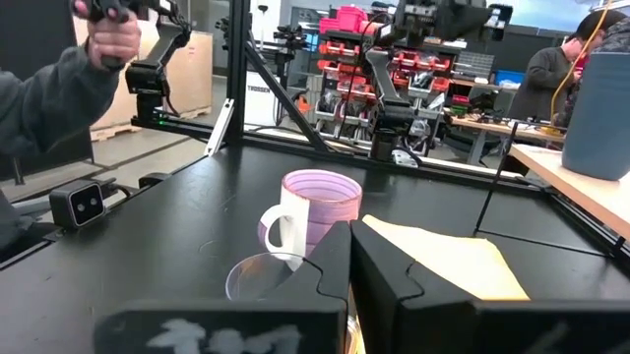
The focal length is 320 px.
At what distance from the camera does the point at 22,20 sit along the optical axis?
1929mm

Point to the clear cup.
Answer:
(258,275)

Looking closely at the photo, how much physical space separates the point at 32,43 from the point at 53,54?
0.132m

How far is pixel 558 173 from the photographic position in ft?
1.129

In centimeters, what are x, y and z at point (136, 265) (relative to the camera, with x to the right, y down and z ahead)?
(-19.0, 9.0, 33.5)

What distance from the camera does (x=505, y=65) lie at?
3775 mm

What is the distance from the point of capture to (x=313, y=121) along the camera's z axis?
2543 millimetres

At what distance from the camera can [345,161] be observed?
2.432 ft

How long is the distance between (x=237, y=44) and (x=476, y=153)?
2448 mm

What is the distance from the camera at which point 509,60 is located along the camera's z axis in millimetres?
3764

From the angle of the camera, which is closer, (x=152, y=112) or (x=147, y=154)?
(x=152, y=112)

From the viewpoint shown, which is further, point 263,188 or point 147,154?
point 147,154

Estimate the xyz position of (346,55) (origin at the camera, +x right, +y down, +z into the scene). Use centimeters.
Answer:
(22.3, -90.2, 232.2)

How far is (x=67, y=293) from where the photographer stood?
287mm

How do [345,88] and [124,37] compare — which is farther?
[345,88]

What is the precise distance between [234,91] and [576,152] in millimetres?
636

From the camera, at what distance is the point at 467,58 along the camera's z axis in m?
3.658

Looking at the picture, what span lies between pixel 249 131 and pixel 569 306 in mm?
828

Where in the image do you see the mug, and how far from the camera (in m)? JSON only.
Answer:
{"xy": [315, 210], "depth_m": 0.307}
